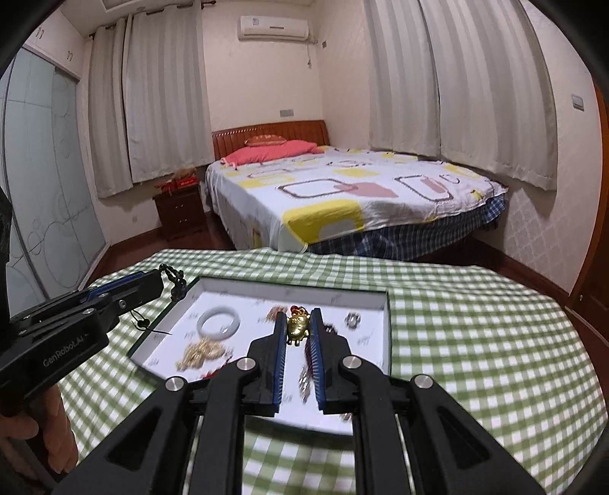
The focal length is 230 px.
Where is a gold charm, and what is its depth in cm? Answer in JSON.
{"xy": [298, 328], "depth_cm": 12.2}
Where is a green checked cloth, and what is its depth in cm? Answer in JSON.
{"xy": [476, 343], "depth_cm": 24.1}
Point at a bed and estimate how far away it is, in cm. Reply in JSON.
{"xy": [362, 194], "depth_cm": 65.8}
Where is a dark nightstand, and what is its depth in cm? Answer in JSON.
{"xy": [179, 213], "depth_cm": 197.8}
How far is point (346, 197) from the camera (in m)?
0.635
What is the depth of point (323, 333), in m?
0.100
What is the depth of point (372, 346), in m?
0.277
